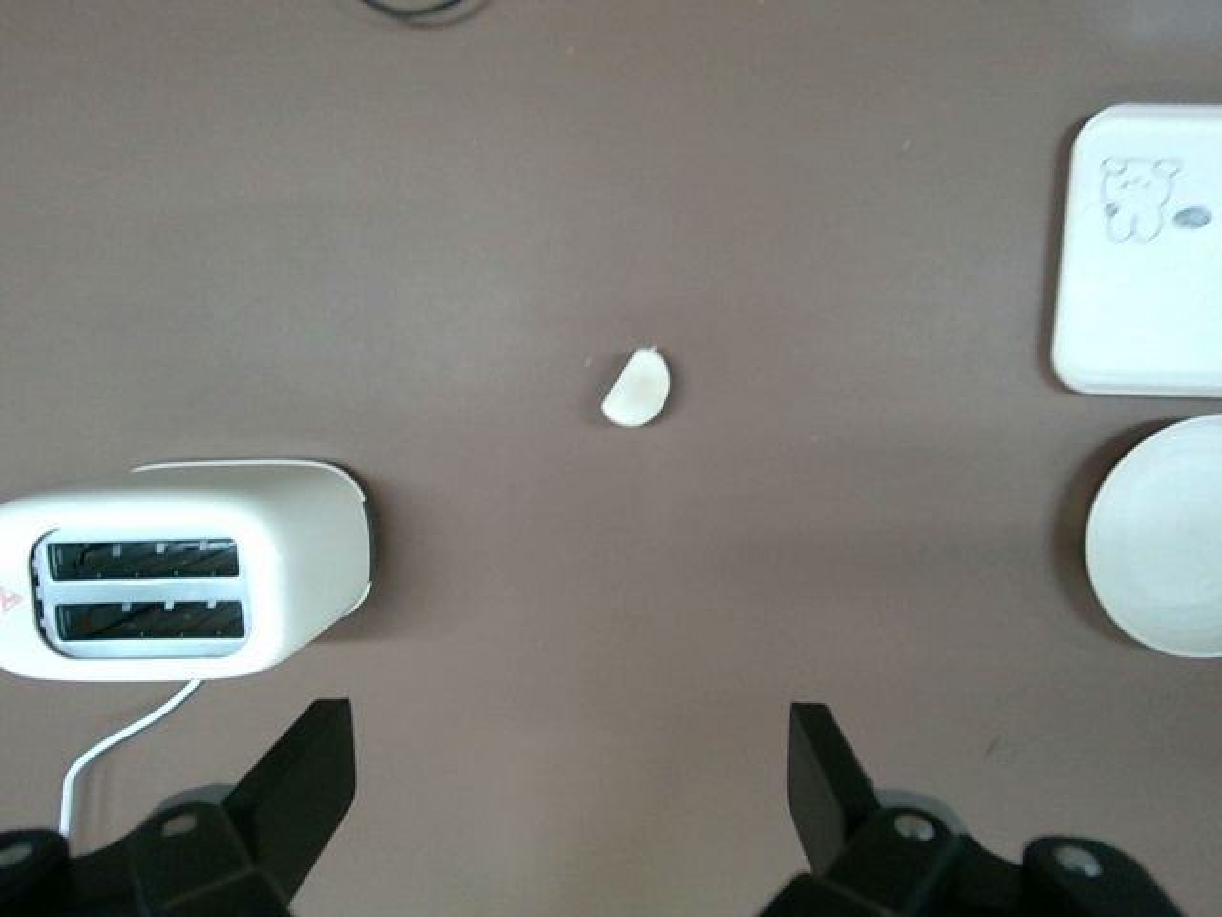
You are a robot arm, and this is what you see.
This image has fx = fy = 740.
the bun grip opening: 4.3 cm
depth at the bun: 58.9 cm
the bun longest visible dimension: 6.7 cm
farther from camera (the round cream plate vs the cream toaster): the round cream plate
